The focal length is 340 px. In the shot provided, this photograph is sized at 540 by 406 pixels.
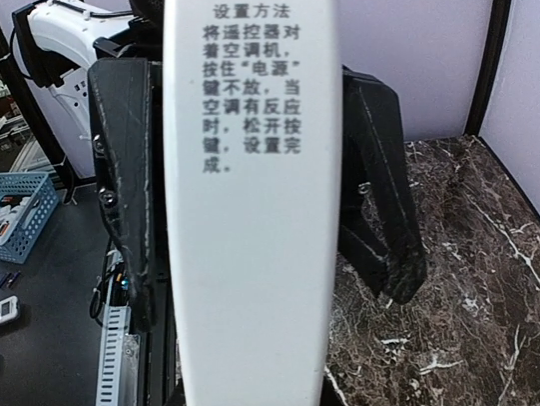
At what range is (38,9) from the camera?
281 millimetres

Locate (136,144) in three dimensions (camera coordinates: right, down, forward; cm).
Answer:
(-3.3, -1.5, 8.0)

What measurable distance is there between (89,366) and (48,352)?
3.66 inches

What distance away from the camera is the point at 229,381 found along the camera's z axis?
0.060m

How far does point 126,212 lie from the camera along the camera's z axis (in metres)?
0.071

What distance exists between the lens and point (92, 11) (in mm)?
267

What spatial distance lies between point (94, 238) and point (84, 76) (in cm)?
34.8

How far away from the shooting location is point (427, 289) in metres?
0.489

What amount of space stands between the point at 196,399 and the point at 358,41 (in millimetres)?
668

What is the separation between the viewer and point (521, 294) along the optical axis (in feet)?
1.486

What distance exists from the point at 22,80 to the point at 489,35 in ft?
3.261

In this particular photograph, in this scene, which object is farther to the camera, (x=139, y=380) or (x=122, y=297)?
(x=122, y=297)

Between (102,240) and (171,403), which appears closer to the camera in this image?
(171,403)

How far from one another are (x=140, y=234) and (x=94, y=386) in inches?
19.59

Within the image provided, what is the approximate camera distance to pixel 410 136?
78.0cm

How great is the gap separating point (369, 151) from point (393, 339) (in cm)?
42.2

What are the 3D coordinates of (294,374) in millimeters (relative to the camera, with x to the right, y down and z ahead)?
(5, 33, 60)

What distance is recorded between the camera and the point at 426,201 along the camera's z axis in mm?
610

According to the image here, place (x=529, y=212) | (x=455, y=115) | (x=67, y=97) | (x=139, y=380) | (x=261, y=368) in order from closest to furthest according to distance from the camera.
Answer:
(x=261, y=368) < (x=67, y=97) < (x=139, y=380) < (x=529, y=212) < (x=455, y=115)

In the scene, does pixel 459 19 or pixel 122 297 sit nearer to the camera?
pixel 122 297

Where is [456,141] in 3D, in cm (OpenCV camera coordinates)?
(44.4, -14.6, 72.3)

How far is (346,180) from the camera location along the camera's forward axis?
140 millimetres

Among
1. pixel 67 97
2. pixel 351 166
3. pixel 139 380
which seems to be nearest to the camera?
pixel 351 166
